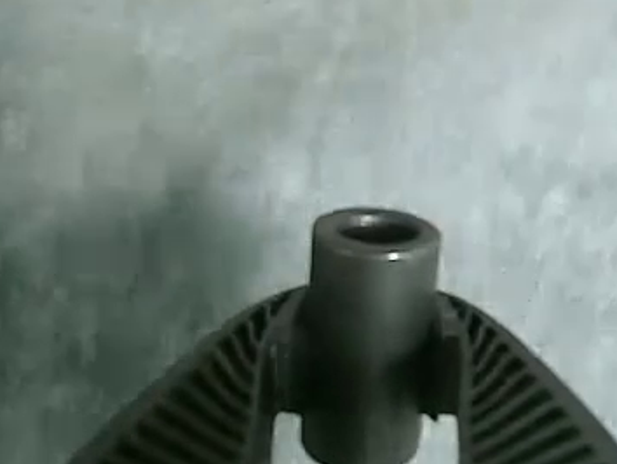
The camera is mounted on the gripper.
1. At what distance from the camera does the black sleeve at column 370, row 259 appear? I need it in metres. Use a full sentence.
The camera is separated from the black sleeve at column 370, row 259 by 0.111 metres.
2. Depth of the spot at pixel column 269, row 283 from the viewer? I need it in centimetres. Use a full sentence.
Seen from the camera, the spot at pixel column 269, row 283 lies at a depth of 20.4 centimetres.
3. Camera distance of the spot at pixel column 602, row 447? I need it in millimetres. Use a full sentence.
Measured from the camera, the spot at pixel column 602, row 447 is 89 millimetres away.
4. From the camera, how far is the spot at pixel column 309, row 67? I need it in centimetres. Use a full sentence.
The range from the camera to the spot at pixel column 309, row 67 is 22.7 centimetres.
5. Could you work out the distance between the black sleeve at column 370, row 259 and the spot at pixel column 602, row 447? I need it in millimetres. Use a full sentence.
A string stretched from the black sleeve at column 370, row 259 to the spot at pixel column 602, row 447 would measure 39 millimetres.
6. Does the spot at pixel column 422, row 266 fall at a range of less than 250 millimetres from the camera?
Yes
